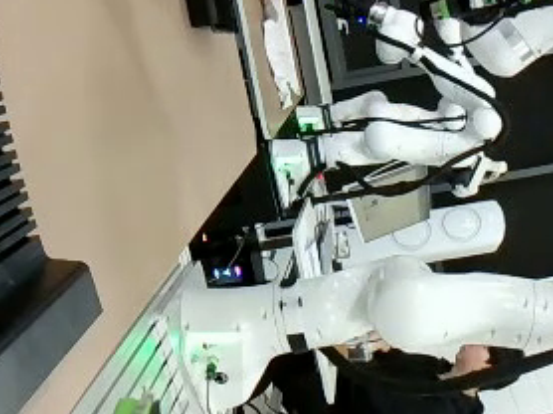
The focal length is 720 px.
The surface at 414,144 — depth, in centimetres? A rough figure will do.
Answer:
199 cm
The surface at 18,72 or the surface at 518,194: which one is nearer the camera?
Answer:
the surface at 18,72
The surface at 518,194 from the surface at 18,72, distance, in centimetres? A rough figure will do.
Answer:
512 cm
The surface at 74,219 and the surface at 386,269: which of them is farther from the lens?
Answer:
the surface at 386,269
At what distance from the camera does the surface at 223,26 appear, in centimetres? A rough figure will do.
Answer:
96 cm
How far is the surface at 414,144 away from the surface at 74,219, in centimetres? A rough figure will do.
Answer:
162 cm
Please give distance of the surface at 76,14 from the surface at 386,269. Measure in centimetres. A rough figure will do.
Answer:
66 cm
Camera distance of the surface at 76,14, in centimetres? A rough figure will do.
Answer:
52 cm
